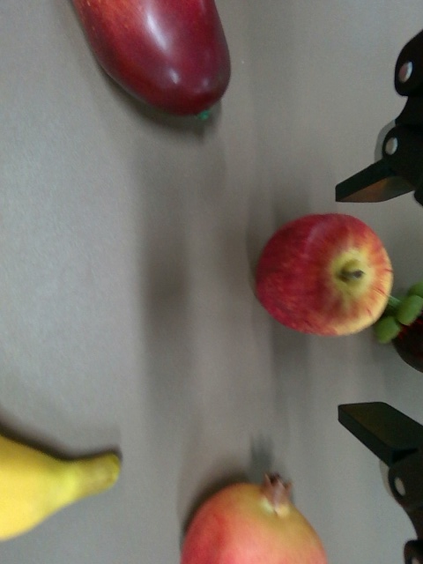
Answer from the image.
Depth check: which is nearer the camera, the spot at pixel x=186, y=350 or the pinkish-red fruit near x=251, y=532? The pinkish-red fruit near x=251, y=532 is the nearer one.
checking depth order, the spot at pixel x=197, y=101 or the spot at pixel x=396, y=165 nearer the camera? The spot at pixel x=396, y=165, I think.
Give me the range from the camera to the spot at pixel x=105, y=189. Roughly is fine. 19 centimeters or so.
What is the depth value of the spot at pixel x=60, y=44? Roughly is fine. I'd say 19 centimeters.
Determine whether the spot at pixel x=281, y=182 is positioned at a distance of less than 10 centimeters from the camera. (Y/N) N
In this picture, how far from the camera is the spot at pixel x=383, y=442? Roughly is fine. Somewhere near 11 centimeters.
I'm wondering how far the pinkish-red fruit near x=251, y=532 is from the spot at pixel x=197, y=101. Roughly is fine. Somewhere around 22 centimeters.
